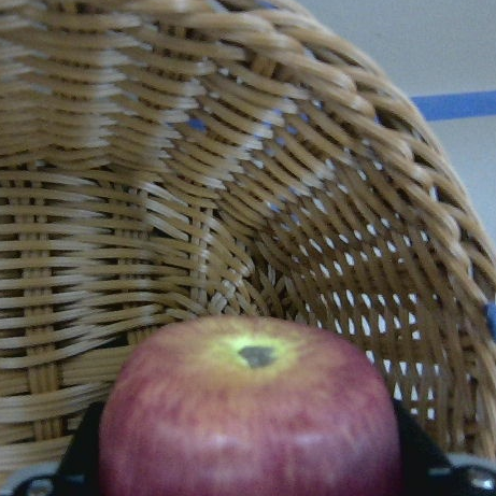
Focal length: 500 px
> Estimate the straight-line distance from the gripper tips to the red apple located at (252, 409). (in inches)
1.9 in.
